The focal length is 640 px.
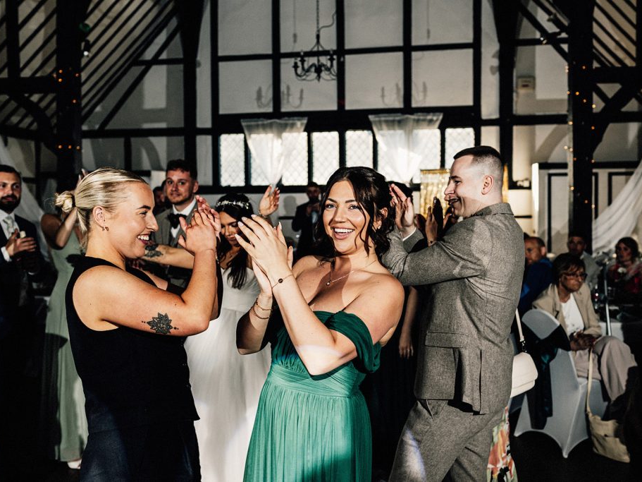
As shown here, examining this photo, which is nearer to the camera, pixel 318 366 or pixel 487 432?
pixel 318 366

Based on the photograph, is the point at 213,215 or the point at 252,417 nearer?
the point at 213,215

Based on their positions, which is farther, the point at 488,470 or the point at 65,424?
the point at 65,424

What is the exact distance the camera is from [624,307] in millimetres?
5394

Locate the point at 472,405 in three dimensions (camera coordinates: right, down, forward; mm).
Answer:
(517, 560, 2183)

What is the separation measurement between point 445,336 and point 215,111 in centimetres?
1074

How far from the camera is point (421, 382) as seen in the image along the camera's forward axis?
7.53 ft

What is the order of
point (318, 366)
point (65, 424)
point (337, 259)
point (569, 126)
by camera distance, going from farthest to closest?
1. point (569, 126)
2. point (65, 424)
3. point (337, 259)
4. point (318, 366)

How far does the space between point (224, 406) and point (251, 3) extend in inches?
426

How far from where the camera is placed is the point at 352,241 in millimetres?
1897

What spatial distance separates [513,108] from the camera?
11.5 metres

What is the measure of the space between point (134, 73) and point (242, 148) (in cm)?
269

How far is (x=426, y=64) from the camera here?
38.6 feet

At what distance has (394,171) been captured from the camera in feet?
38.4

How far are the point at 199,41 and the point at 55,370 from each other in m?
9.98

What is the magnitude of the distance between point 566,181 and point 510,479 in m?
9.45

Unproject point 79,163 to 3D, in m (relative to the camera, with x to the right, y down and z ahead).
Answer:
(-2.72, -0.87, 7.18)

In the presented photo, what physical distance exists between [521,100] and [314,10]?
13.7 feet

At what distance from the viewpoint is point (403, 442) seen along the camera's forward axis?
7.43 ft

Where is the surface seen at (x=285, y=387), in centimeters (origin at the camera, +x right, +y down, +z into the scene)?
(-10, 42, 183)

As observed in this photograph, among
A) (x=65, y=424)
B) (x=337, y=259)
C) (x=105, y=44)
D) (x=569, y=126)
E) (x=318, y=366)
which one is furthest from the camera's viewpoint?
(x=105, y=44)

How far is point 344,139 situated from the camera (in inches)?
471

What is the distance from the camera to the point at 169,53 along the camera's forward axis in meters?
12.6
